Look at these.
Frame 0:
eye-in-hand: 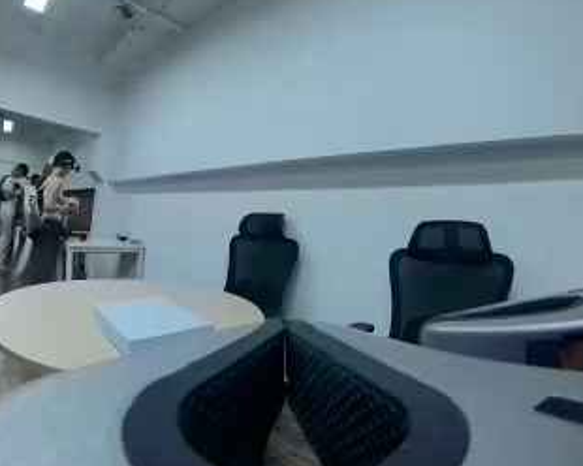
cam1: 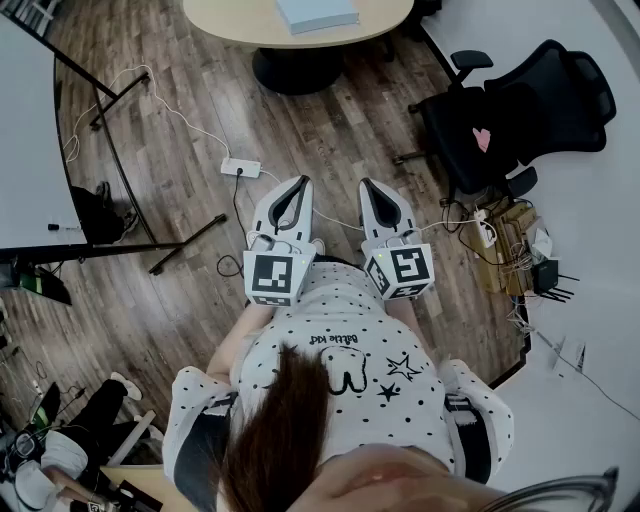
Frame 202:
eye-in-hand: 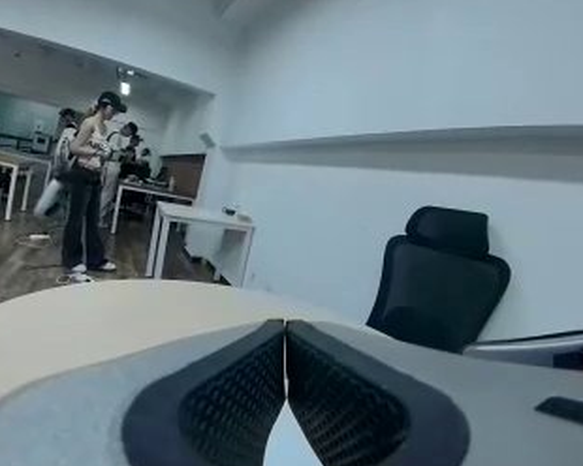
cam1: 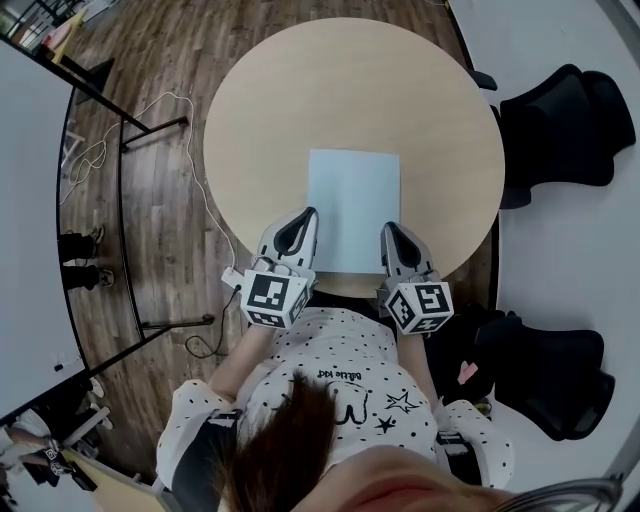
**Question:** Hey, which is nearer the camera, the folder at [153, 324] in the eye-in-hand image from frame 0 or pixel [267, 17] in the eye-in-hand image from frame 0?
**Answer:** folder at [153, 324] in the eye-in-hand image from frame 0

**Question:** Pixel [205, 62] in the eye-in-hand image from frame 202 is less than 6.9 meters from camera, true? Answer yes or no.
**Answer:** yes

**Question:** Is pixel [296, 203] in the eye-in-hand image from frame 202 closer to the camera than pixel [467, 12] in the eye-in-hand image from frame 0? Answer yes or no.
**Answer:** no

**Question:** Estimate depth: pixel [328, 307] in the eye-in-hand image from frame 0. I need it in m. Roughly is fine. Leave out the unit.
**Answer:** 1.6

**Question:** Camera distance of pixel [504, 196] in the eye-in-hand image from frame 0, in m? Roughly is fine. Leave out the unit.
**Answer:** 1.1

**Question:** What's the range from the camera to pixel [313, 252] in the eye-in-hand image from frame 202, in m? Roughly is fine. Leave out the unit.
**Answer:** 1.9

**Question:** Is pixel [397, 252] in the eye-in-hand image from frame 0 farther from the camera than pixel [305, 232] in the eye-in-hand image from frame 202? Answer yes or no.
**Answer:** no

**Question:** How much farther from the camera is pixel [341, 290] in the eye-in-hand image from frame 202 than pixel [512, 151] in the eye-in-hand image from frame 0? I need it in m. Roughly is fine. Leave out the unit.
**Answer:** 0.6

